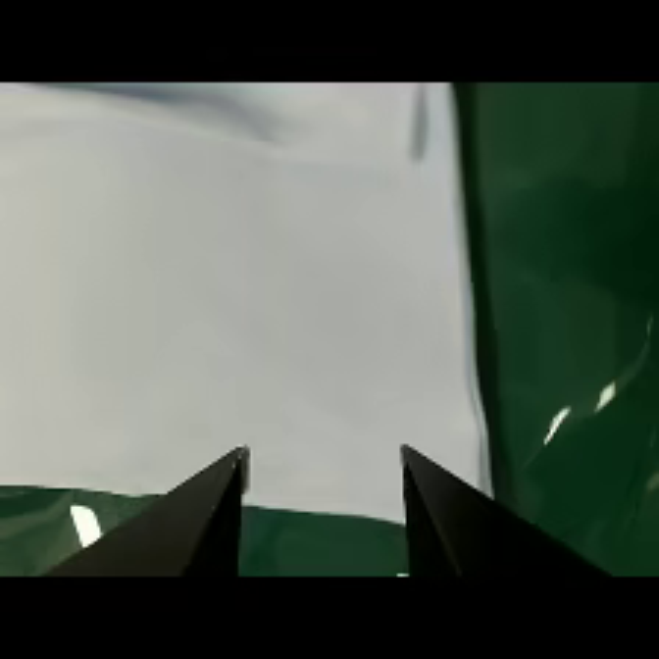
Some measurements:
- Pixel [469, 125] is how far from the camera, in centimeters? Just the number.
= 23.2
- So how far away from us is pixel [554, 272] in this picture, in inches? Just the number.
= 9.5
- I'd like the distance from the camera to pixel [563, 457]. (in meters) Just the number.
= 0.268
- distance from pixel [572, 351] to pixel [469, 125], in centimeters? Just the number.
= 9.0
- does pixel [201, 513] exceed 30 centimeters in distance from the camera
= No
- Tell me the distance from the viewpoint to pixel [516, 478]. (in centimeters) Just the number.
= 28.0
